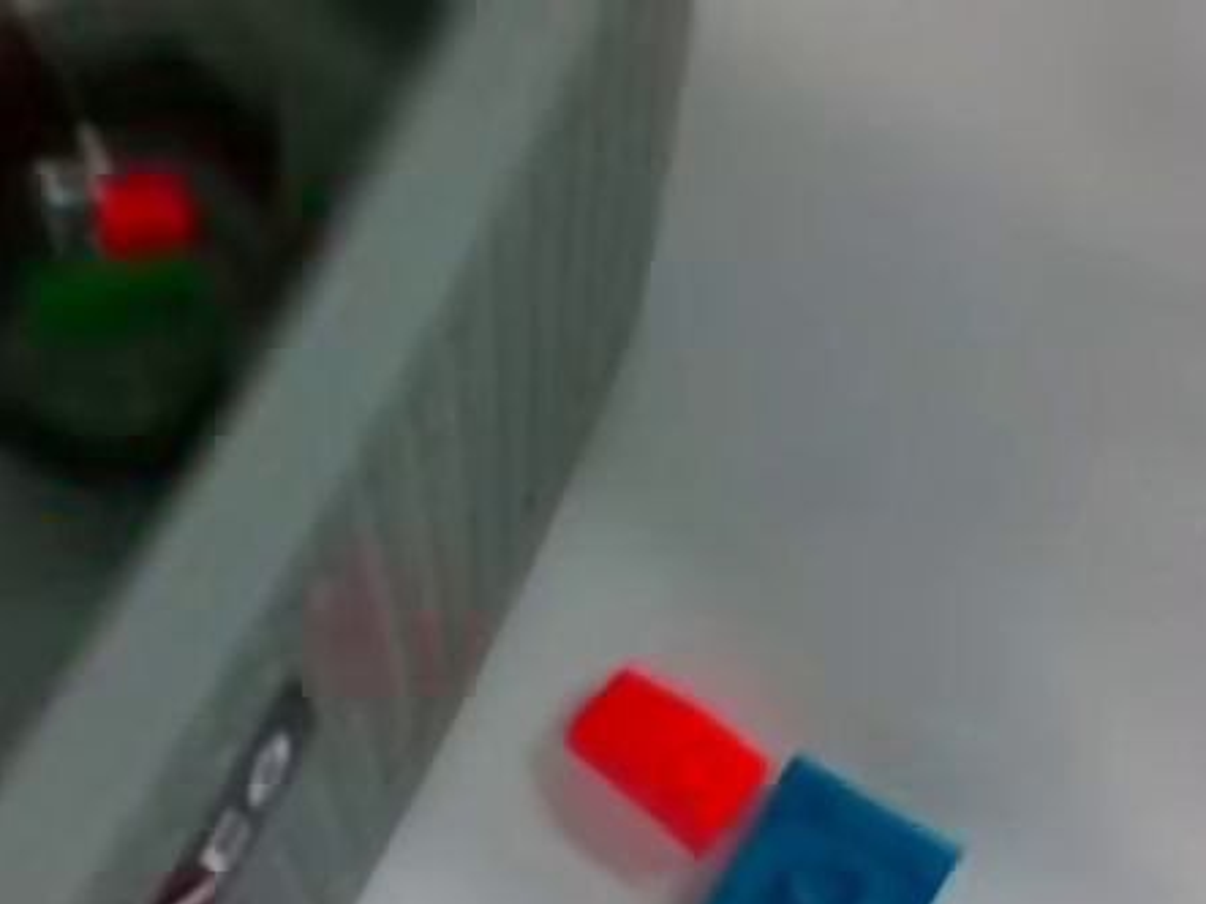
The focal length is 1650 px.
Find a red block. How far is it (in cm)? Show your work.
Pixel: (643, 736)
Endpoints: (599, 695), (741, 815)
Size in pixels = sqrt((741 - 599)^2 + (815 - 695)^2) = 186 px
Actual size ≈ 3.2 cm
Distance from the camera = focal length * actual size / size in pixels = 1650 * 3.2 / 186 = 28.4 cm
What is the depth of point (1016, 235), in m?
0.323
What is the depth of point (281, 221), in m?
0.271
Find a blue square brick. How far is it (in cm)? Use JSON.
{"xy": [823, 897], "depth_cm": 27.6}
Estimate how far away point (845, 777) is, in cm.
29.2
